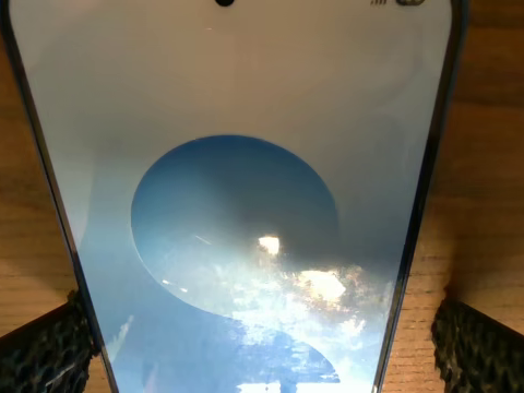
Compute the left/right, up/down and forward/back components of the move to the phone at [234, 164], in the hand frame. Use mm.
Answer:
6 mm to the left, 47 mm up and 4 mm back.
